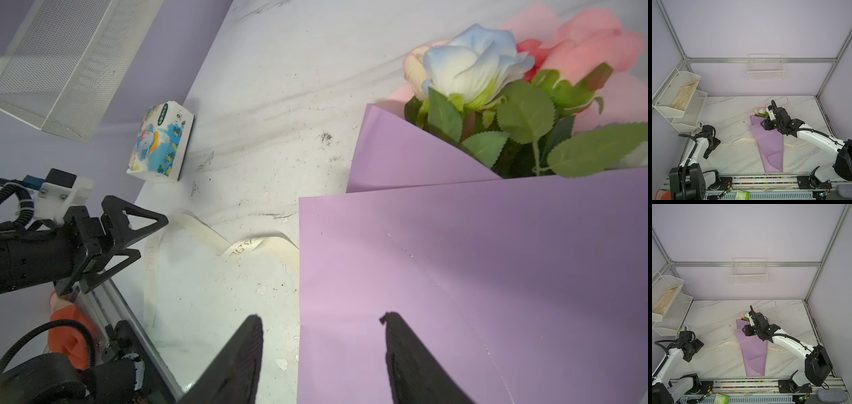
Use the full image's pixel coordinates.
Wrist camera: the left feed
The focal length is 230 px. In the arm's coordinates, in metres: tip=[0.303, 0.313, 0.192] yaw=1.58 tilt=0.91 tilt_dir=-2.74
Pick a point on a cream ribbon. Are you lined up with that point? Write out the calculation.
Cream ribbon: at (245, 245)
Where the gripper would land if it went straight down: (379, 302)
Error right in the image: about -0.203 m
Error up in the image: about 0.068 m
Image right, in the arm's axes = (cos(yaw), sin(yaw)) = (cos(1.58), sin(1.58)) = (-0.009, 1.000)
Image up, in the arm's axes = (-sin(yaw), cos(yaw)) = (-1.000, -0.009)
Move = error right * image right + error up * image up = -0.203 * (-0.009, 1.000) + 0.068 * (-1.000, -0.009) = (-0.066, -0.204) m
Goal = tip + move = (0.303, 0.313) + (-0.066, -0.204) = (0.237, 0.109) m
Length of the move = sqrt((-0.066)^2 + (-0.204)^2) = 0.214 m
Lined up (within 0.02 m)? 0.214 >= 0.02, so no
